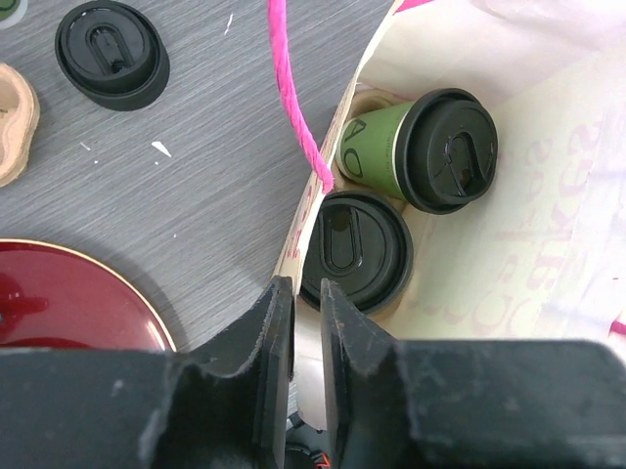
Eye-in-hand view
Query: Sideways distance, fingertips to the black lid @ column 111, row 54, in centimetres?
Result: Left 17.0 cm.
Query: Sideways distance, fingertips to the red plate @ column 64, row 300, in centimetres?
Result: Left 22.8 cm.
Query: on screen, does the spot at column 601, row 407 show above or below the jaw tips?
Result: Below.
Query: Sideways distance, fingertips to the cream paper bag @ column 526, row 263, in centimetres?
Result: Right 12.1 cm.
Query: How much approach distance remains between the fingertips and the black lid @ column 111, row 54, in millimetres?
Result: ~253 mm.
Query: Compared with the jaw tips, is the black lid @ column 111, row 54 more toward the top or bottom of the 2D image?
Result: Top.
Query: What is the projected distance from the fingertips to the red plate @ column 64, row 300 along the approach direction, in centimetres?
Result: ~10.1 cm.
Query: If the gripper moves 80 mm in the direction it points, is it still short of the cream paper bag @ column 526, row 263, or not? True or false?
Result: False.
